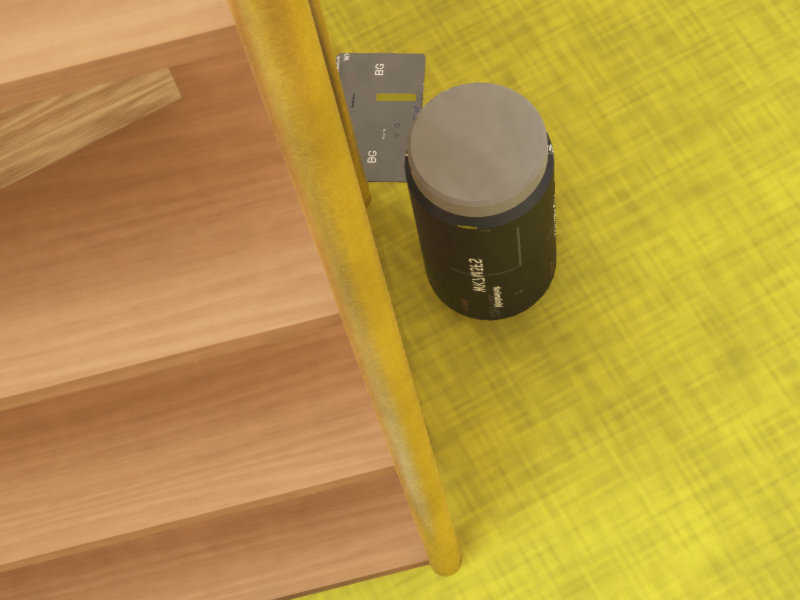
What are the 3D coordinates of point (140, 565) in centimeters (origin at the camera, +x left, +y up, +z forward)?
(13.6, -13.9, 82.4)

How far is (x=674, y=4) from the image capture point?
36.79 inches

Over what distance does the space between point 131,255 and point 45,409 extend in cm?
18.7

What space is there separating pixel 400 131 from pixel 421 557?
0.256m

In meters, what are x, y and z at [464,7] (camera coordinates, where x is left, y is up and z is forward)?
(-0.039, 0.177, 0.949)

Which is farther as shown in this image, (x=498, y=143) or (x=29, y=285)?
(x=498, y=143)

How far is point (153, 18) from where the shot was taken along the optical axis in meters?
0.350

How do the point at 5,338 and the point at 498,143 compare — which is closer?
the point at 5,338

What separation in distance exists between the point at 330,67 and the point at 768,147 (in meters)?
0.277

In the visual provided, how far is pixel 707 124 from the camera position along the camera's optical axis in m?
0.901

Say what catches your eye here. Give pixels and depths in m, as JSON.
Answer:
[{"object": "card", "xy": [382, 107], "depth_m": 0.926}]

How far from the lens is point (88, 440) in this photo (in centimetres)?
67.3

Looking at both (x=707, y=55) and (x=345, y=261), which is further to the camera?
(x=707, y=55)

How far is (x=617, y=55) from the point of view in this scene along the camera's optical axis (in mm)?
925

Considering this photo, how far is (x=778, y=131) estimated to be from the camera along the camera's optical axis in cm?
89.5

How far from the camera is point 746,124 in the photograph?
0.899 m

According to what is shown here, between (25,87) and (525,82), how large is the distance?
600mm

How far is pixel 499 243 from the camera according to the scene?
77.2 centimetres
